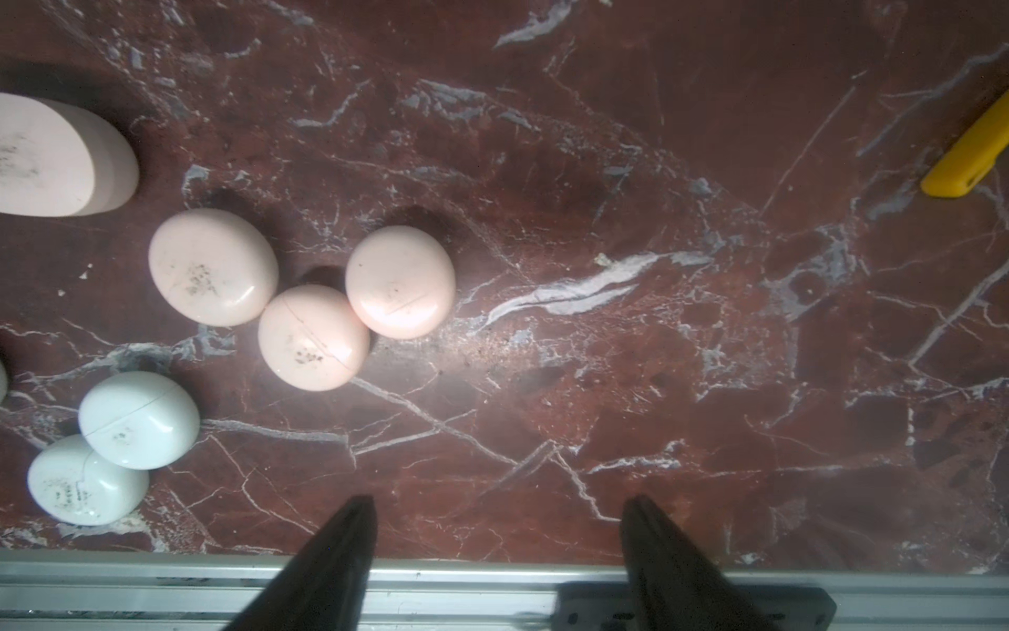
**Set the gripper width for the pink earphones located at (401, 280): how wide is it? Measure in inches.**
1.9 inches

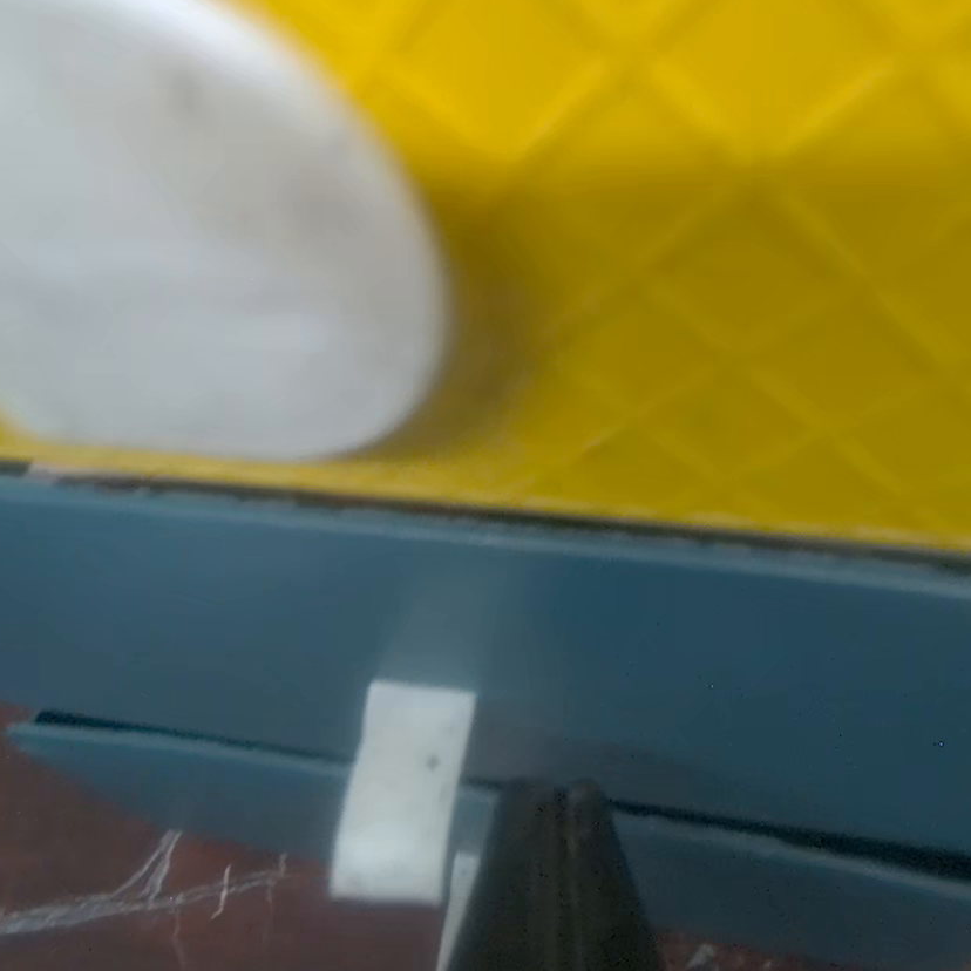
**Set the gripper width for the white tab handle located at (407, 775): how wide is it? Measure in inches.**
0.5 inches

